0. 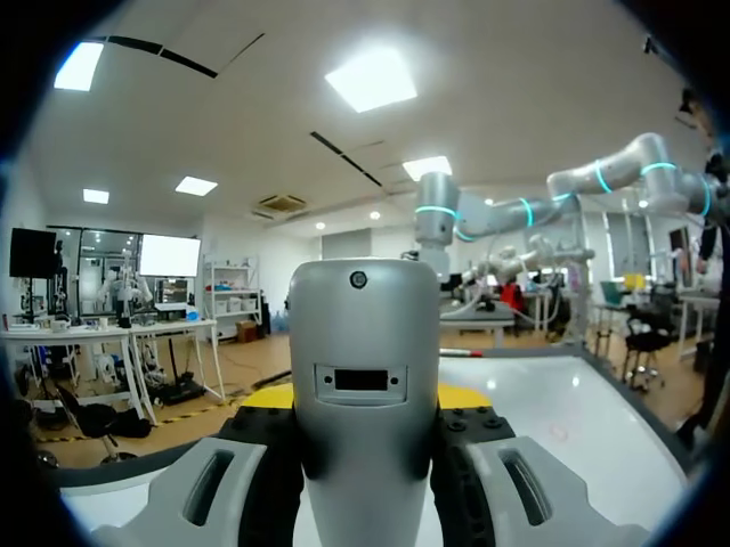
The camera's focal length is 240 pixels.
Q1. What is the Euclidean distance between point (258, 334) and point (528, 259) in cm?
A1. 464 centimeters

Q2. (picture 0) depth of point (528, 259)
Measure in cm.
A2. 129 centimeters

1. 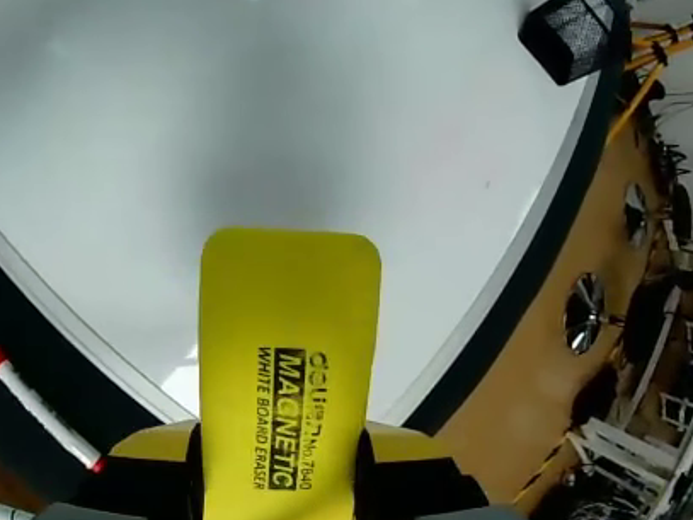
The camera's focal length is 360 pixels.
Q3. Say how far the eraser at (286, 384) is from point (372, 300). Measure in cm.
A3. 3 centimeters

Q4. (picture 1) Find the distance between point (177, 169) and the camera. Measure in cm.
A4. 20 centimeters

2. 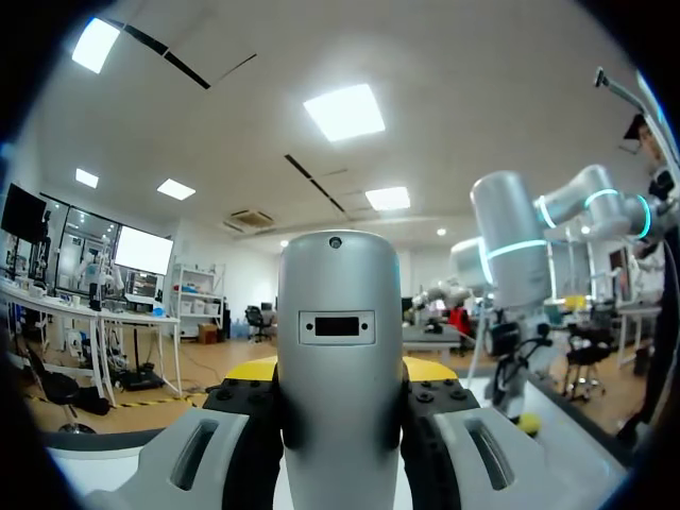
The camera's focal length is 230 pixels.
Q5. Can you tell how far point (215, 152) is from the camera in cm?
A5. 216 centimeters

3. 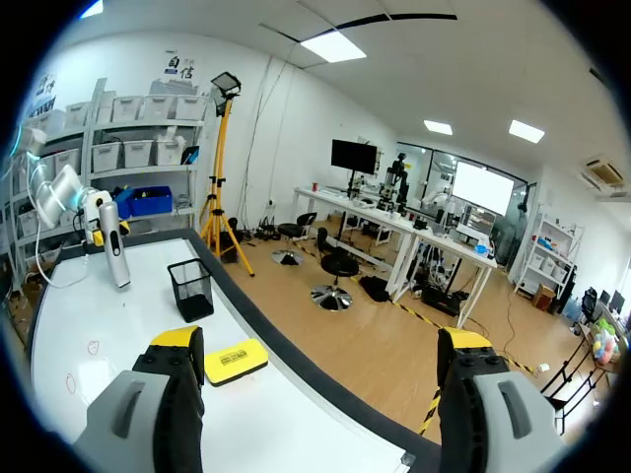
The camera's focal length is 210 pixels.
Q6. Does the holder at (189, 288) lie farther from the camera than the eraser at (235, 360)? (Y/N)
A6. Y

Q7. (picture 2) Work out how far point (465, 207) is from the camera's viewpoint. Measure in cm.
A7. 343 centimeters

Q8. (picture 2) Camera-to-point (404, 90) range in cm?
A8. 146 centimeters

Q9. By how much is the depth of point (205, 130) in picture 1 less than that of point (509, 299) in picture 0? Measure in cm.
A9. 335 centimeters

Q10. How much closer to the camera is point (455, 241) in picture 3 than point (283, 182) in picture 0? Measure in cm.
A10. 174 centimeters

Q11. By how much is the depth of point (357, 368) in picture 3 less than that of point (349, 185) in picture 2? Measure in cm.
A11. 196 centimeters

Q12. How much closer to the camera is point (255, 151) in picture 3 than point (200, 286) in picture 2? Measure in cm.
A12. 172 centimeters

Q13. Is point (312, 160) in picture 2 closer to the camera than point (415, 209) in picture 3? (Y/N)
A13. Y

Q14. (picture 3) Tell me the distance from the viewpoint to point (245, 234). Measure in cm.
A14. 265 centimeters

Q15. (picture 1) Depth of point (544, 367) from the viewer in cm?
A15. 136 centimeters

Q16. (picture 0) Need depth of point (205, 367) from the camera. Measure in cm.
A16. 246 centimeters

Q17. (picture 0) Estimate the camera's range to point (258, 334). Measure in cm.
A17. 439 centimeters

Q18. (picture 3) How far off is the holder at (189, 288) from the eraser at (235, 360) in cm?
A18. 15 centimeters

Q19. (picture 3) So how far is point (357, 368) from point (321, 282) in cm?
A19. 102 centimeters

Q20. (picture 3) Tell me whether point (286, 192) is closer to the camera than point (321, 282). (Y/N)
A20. N

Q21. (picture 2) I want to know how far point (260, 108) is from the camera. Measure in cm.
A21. 164 centimeters

